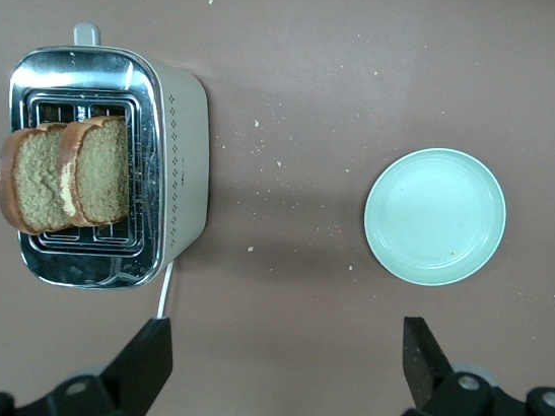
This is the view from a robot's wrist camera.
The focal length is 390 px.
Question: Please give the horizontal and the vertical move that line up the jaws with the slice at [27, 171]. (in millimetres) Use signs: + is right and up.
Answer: [-252, +49]

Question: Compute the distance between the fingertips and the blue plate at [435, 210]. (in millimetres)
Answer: 447

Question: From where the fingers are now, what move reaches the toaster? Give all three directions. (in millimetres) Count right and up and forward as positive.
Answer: [-213, +136, +225]

